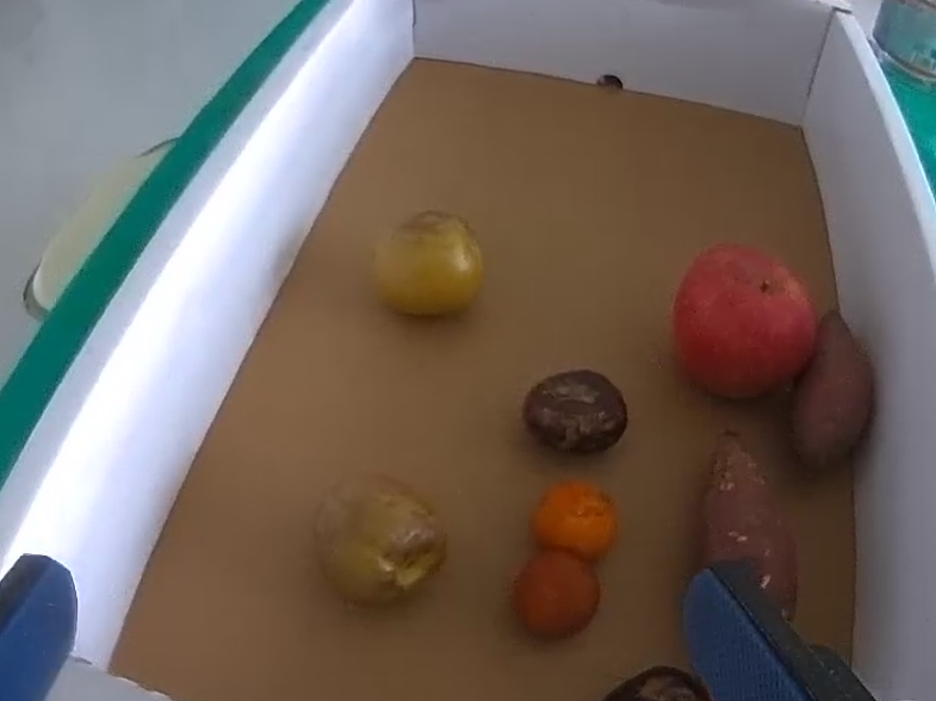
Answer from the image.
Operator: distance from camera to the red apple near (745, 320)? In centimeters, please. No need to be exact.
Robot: ~29 cm.
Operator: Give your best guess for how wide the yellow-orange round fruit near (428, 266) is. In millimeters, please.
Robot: ~51 mm.
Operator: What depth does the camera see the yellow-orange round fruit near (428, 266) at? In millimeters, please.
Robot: ~338 mm.
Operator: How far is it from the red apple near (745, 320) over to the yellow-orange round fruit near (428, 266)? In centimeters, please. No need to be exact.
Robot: ~14 cm.
